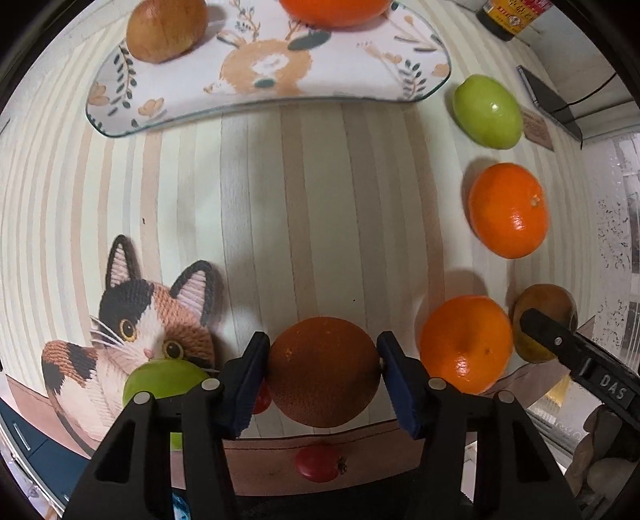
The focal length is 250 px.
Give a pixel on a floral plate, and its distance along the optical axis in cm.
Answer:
(272, 80), 11.9 cm

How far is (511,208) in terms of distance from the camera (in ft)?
0.349

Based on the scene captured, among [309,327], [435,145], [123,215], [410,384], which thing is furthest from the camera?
[435,145]

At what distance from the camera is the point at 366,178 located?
5.39 inches

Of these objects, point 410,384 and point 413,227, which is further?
point 413,227

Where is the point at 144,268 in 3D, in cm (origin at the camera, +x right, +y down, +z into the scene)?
(-11.1, -0.2, 12.5)

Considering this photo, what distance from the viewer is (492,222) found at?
11.7cm

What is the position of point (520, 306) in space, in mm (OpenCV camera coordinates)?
(154, 27, 143)

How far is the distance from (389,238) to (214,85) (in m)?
0.154

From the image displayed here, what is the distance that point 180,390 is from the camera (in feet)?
0.310

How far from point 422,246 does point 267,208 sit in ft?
0.312

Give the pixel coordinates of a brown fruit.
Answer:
(166, 28)

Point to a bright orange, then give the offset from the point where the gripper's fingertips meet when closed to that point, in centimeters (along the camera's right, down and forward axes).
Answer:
(466, 343), offset (7.4, 0.2, -2.5)

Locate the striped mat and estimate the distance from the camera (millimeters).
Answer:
(312, 192), 134 millimeters

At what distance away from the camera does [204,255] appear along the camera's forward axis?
129 mm

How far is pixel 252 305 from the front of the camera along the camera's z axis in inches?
5.25

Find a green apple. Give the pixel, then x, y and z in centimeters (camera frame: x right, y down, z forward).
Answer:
[487, 112], at (11.0, -10.5, 10.8)

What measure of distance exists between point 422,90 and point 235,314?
0.177 m

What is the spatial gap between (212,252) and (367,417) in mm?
145

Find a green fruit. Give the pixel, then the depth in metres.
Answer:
[159,381], 0.092 metres

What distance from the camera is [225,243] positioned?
0.130 meters

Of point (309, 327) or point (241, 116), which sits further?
point (241, 116)

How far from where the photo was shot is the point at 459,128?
0.469 feet
